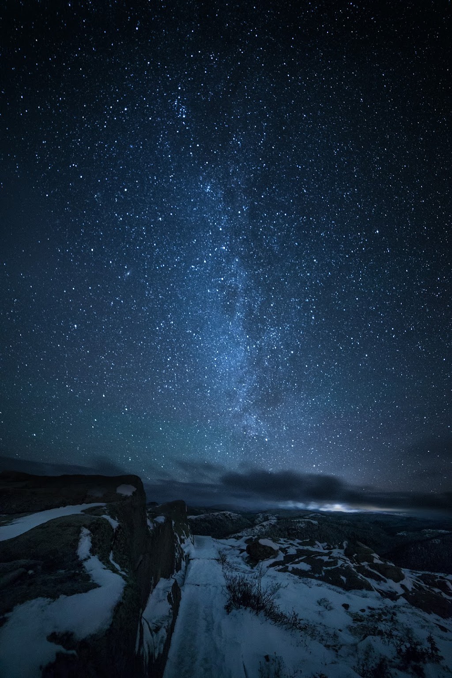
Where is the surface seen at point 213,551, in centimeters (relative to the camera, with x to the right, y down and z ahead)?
(-105, 1832, 2120)

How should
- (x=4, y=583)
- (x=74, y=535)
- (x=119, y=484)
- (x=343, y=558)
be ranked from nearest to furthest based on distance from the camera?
(x=4, y=583), (x=74, y=535), (x=119, y=484), (x=343, y=558)

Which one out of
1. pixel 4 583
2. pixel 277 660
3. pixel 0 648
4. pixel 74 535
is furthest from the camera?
pixel 277 660

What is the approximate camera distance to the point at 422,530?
7956cm

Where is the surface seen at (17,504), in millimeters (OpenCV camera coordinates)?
(-7416, 5878, 8727)

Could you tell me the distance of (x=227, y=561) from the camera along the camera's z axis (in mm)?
17469

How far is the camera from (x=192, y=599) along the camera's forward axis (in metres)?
9.39

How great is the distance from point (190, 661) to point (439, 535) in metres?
87.8

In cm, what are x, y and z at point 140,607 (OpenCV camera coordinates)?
(-147, 459, 419)

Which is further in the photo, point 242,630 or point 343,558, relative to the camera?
point 343,558

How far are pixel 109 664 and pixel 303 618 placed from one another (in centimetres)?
980

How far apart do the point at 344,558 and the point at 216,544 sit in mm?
12440

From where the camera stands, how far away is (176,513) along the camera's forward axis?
2214 cm

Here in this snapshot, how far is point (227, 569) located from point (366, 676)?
9.59m

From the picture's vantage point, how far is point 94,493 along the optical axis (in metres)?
9.23

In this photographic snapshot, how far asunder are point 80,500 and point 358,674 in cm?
937

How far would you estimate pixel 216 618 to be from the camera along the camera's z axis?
7.91 meters

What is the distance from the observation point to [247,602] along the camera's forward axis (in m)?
8.95

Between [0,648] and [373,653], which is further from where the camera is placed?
[373,653]

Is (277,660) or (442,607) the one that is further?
(442,607)

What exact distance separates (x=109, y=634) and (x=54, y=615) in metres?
0.79

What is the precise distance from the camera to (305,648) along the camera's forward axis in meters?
7.01

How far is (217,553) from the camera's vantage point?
2030 centimetres
